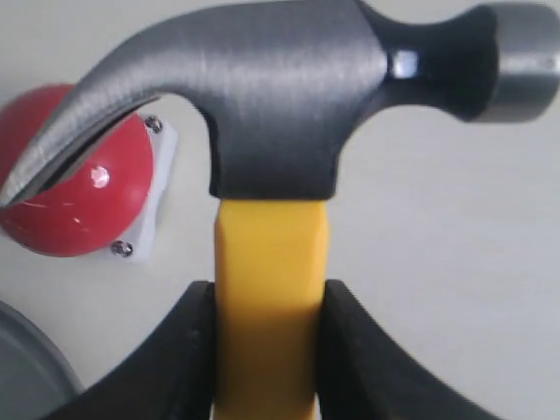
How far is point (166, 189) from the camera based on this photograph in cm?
31.1

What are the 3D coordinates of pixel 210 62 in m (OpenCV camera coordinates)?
(-0.012, -0.026, 0.086)

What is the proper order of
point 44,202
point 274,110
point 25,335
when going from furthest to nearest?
point 25,335 → point 44,202 → point 274,110

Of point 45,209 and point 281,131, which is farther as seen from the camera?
point 45,209

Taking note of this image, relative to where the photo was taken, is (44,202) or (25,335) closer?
(44,202)

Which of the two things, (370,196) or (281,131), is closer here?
(281,131)

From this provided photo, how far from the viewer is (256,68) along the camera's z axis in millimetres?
86

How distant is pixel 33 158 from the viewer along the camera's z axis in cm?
9.8

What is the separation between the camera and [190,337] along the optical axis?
3.52 inches

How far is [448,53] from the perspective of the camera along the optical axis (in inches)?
3.57

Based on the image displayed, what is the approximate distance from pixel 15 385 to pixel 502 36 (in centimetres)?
30.8

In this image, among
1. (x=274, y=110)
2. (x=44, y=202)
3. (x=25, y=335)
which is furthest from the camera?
(x=25, y=335)

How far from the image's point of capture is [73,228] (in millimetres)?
252

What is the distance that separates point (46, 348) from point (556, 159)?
1.015ft

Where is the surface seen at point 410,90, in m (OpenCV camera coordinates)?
(0.025, -0.023, 0.093)

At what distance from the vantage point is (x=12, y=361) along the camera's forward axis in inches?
11.28

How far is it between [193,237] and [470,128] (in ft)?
0.59

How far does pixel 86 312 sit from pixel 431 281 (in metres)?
0.20

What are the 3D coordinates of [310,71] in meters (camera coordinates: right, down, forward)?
(0.005, -0.025, 0.086)

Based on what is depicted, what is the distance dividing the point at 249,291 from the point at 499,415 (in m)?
0.22

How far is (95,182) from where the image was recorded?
0.812 feet

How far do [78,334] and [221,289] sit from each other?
23.0 centimetres

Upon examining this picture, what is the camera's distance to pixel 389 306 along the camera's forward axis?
0.921ft
